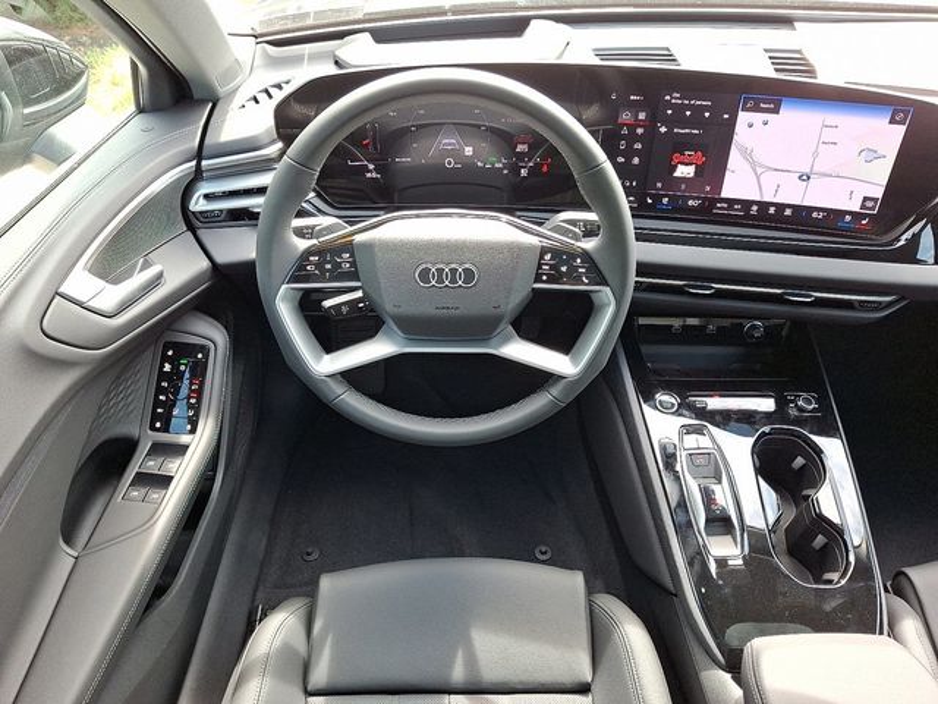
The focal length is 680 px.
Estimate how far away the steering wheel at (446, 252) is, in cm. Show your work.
Edge pixels: (256, 255), (636, 255)
Actual size: about 38.3 cm
Apparent size = 636 - 256 = 380 px
Distance = focal length * actual size / apparent size = 680 * 38.3 / 380 = 68.5 cm
